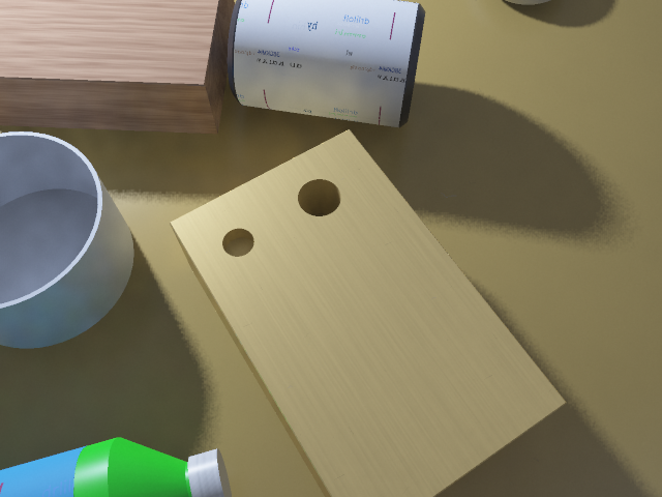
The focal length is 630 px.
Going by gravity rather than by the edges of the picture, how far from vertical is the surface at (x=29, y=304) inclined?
1°
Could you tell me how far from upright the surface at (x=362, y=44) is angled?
61°
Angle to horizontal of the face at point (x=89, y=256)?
89°
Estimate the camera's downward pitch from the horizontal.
64°
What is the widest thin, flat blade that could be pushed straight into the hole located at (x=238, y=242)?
0.6 inches
